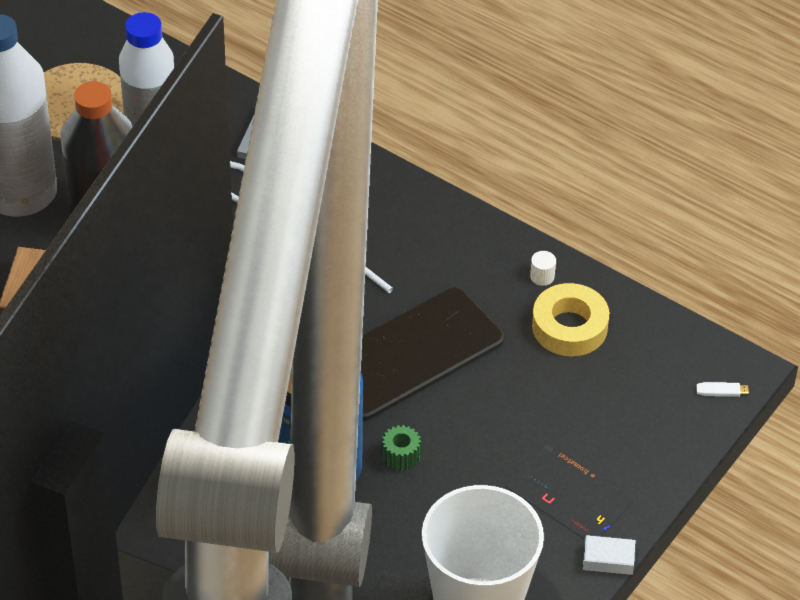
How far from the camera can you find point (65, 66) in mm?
2333

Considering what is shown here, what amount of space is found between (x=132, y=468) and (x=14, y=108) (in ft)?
1.270

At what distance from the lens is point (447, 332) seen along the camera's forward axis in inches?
84.12

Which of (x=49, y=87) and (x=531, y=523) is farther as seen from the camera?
(x=49, y=87)

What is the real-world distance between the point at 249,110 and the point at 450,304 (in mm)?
287

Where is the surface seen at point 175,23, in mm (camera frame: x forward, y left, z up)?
(3549, 304, 374)

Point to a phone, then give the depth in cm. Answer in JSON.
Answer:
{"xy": [423, 348], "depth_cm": 212.5}

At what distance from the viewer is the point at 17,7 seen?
7.832 feet

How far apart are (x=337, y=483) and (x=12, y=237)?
562 millimetres

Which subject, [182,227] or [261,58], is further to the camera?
[261,58]

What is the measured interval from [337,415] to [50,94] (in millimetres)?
702

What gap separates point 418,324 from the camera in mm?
2142

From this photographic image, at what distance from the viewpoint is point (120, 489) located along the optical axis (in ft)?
6.142

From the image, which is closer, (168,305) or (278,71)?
(278,71)

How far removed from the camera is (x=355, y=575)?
1.791m

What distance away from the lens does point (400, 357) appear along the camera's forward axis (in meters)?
2.119

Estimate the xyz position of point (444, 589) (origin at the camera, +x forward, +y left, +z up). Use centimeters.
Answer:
(189.5, -3.2, -20.9)

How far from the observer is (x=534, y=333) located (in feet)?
7.037

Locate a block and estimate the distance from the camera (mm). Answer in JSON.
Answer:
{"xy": [609, 555], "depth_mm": 1990}
